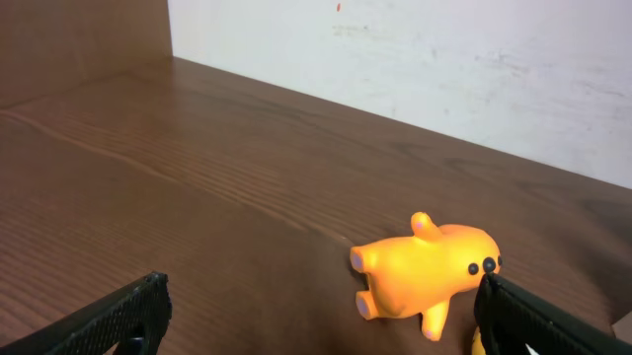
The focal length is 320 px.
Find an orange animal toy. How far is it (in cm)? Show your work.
Position in the image: (425, 266)
Edge pixels: (350, 250), (470, 289)
Size in the image = sqrt((470 - 350)**2 + (289 - 250)**2) = 126 px
Real size ~ 10.6 cm
Depth = focal length * real size / size in the image = 320 * 10.6 / 126 = 26.9 cm
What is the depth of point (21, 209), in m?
0.307
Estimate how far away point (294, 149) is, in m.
0.473
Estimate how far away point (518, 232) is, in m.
0.399
